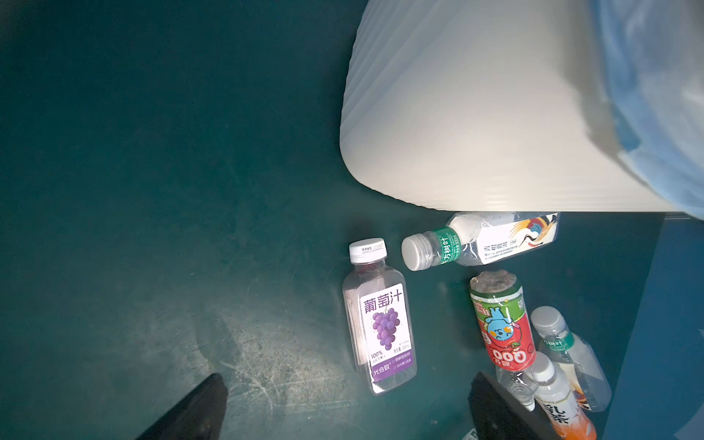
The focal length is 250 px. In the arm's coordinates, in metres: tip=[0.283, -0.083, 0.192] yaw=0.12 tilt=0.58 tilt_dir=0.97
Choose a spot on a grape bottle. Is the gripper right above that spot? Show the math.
Grape bottle: pixel (382, 327)
Where the gripper would land: (281, 275)
Offset right in the image ≈ 0.099 m
Offset up in the image ≈ -0.053 m
Image right, in the arm's axes = (cos(yaw), sin(yaw)) = (cos(0.12), sin(0.12)) = (0.993, 0.120)
Image up, in the arm's axes = (-sin(yaw), cos(yaw)) = (-0.120, 0.993)
Move = offset right * image right + offset up * image up = 0.099 * (0.993, 0.120) + (-0.053) * (-0.120, 0.993) = (0.105, -0.041) m
New position = tip + move = (0.283, -0.083) + (0.105, -0.041) = (0.388, -0.124) m
Distance to move = sqrt(0.105^2 + (-0.041)^2) = 0.113 m
Lined up (within 0.02 m)? 0.113 >= 0.02, so no
